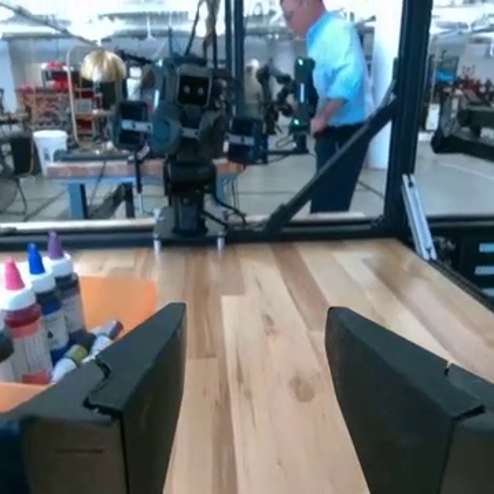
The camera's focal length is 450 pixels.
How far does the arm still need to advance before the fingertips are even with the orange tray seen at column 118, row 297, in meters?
0.327
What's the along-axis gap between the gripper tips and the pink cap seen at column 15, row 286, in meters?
0.236
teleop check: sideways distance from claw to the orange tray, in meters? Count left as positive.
+0.122
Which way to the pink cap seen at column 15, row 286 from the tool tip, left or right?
left
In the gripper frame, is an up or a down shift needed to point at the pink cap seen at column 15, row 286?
down
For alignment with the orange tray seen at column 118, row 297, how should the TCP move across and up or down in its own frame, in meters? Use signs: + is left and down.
(+0.122, +0.150)
